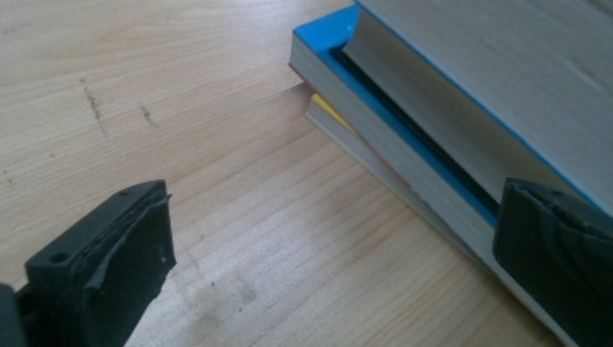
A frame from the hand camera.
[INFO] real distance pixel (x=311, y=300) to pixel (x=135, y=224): 8.5 cm
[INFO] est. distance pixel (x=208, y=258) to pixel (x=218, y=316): 2.3 cm
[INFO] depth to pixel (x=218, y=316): 13.2 cm
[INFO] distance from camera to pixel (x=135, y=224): 7.4 cm
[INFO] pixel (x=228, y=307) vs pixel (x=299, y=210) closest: Pixel (x=228, y=307)
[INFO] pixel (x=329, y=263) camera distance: 14.8 cm
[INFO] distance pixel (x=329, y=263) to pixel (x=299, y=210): 2.6 cm
